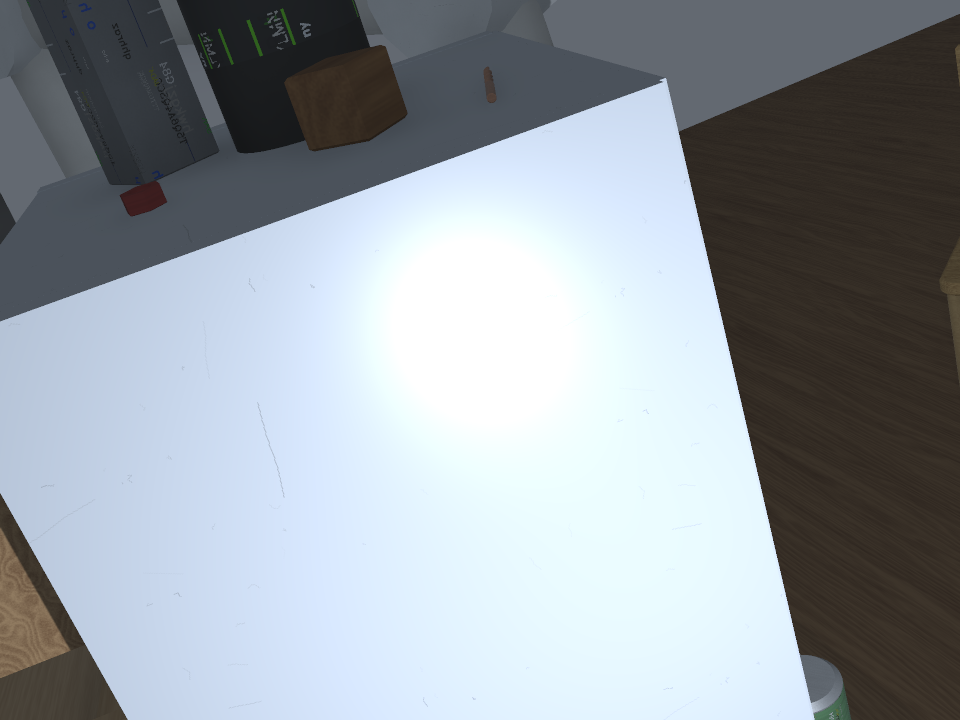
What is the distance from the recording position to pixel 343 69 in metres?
0.43

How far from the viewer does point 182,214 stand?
0.43 m

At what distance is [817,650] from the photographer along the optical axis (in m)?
2.12

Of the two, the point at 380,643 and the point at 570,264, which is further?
the point at 380,643

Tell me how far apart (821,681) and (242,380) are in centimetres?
47.0

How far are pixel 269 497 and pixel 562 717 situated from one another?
164 mm

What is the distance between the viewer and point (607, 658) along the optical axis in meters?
0.46

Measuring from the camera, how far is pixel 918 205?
3894 mm

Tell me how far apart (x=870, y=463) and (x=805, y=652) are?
0.65 metres

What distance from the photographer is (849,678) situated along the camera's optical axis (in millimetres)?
2029

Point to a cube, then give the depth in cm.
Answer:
[346, 98], 43.9 cm

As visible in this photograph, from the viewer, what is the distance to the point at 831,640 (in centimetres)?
212.9

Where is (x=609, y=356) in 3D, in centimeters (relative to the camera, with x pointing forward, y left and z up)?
(41.3, -4.9, 0.1)

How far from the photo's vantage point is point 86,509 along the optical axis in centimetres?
38.8

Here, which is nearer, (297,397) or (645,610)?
(297,397)

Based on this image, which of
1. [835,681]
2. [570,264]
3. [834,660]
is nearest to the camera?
[570,264]

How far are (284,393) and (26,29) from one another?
622 millimetres

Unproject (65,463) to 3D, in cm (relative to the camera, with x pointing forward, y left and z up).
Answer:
(38.0, 14.3, -3.6)
